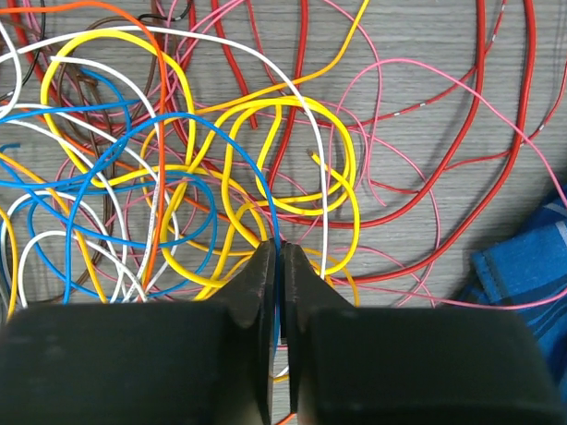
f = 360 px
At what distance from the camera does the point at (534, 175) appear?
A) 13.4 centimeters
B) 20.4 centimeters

B)

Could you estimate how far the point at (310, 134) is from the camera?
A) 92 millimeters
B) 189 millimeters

B)

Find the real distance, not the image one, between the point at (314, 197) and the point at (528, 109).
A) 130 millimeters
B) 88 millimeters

A)

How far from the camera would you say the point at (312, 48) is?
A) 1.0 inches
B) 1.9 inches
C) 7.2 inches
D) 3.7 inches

C)

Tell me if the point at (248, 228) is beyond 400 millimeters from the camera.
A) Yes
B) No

B)

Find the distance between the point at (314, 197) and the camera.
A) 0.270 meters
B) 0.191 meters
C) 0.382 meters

B)

